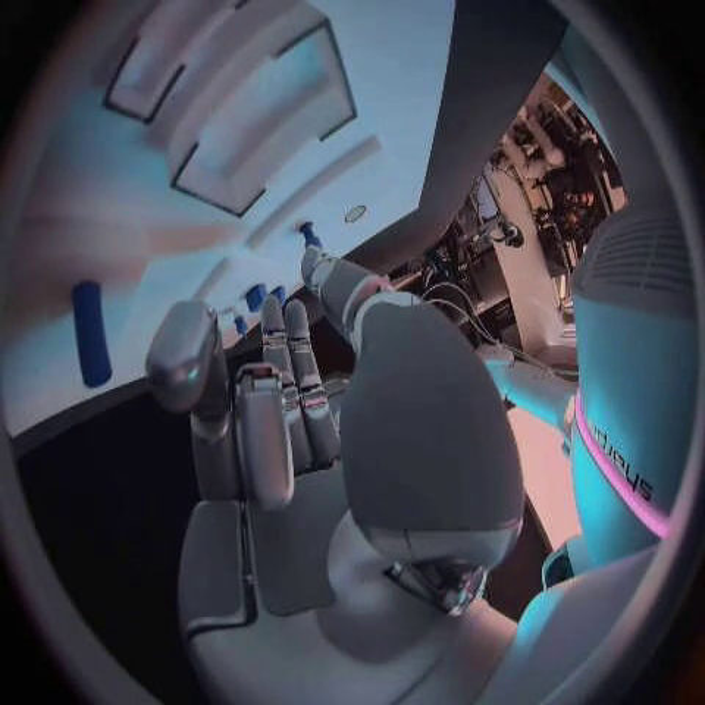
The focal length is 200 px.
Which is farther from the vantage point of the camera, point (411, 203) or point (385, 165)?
point (411, 203)

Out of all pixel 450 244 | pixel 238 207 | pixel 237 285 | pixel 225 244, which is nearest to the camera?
pixel 238 207

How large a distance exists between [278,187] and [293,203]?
0.02 meters

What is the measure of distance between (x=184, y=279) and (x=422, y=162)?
0.21 meters

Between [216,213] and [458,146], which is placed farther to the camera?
[458,146]

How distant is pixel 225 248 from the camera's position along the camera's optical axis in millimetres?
119

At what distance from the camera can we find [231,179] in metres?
0.06

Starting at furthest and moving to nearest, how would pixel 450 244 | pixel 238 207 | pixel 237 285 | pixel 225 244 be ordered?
pixel 450 244
pixel 237 285
pixel 225 244
pixel 238 207

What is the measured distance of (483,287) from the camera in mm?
1197

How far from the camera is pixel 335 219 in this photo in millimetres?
163

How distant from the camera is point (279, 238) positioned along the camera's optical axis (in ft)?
0.47

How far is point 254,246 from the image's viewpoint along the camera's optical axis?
0.445 ft

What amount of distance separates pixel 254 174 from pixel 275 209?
53 millimetres

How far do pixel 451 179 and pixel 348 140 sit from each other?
0.19m

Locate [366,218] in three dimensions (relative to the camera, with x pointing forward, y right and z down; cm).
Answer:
(19.5, 2.0, -11.5)

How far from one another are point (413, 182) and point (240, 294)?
202 mm

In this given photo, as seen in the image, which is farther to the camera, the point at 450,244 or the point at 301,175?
the point at 450,244

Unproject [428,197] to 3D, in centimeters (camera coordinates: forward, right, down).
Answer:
(22.3, 10.7, -16.5)

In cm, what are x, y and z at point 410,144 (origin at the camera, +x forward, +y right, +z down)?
(11.5, 4.8, -12.6)

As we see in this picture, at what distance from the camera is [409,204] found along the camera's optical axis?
0.22m

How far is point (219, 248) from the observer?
0.11m

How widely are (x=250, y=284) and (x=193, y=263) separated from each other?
0.07m

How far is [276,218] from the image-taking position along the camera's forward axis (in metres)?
0.12
